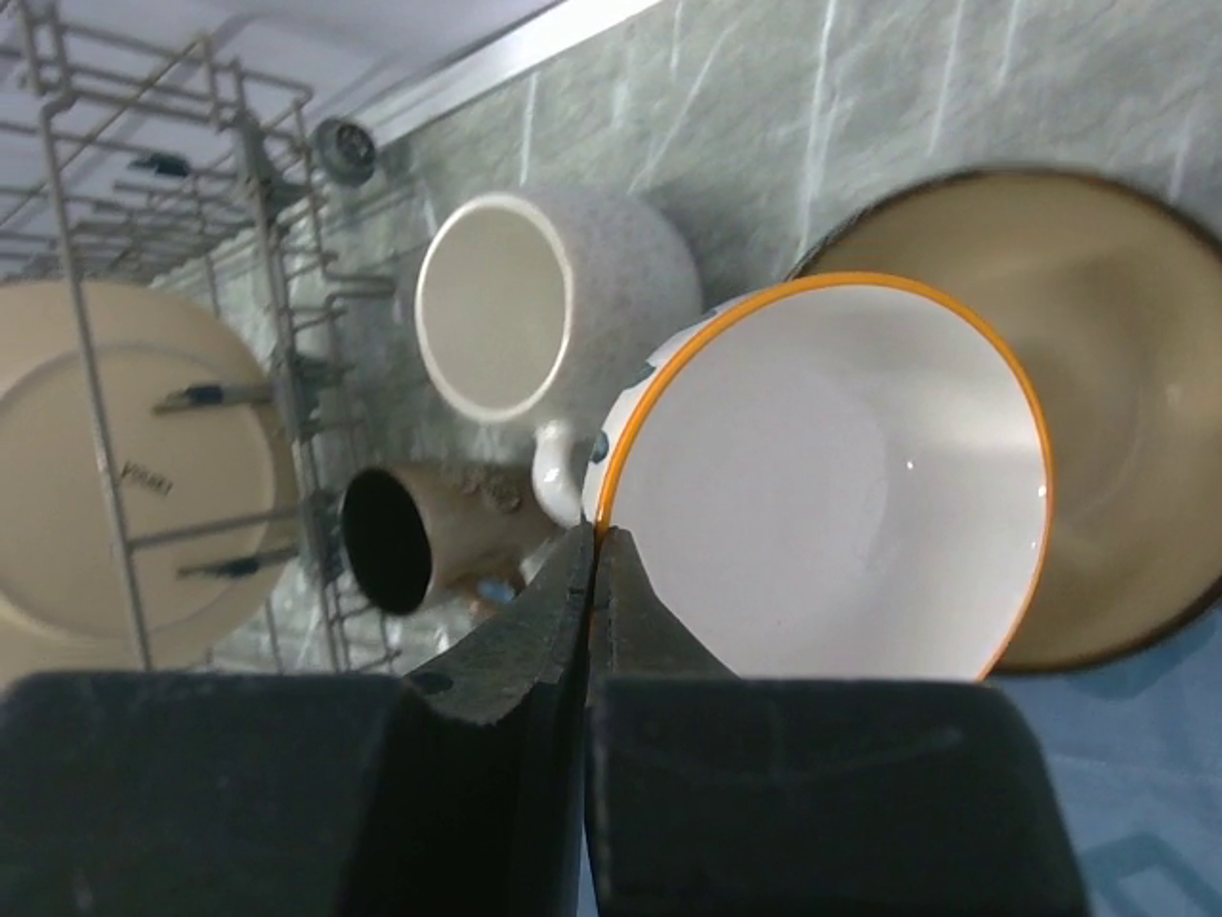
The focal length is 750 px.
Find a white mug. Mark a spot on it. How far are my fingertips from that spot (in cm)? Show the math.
Where the fingertips would meet: at (598, 548), depth ≈ 14.9 cm
White mug: at (548, 291), depth ≈ 31.6 cm
Forward = object depth − fingertip depth = 31.6 − 14.9 = 16.7 cm
Right of the fingertips ≈ -2.7 cm
Down from the fingertips ≈ -8.7 cm
Straight-line distance = √(forward² + right² + down²) = √(16.7² + (-2.7)² + (-8.7)²) = 19.0 cm
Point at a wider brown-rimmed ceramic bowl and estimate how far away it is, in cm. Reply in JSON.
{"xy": [1096, 281], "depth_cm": 18.3}
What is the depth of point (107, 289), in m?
0.347
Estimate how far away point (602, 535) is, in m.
0.139
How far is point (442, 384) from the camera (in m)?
0.278
